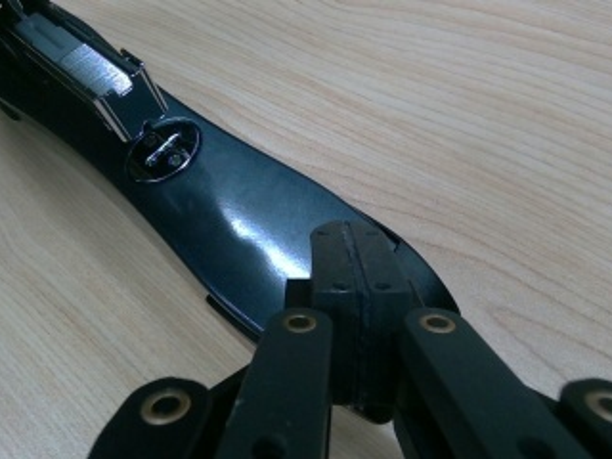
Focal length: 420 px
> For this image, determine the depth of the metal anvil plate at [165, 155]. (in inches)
~5.6 inches
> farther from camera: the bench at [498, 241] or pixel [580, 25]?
pixel [580, 25]
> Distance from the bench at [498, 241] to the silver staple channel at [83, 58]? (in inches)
~5.6 inches
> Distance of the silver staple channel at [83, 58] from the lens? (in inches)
~5.1 inches
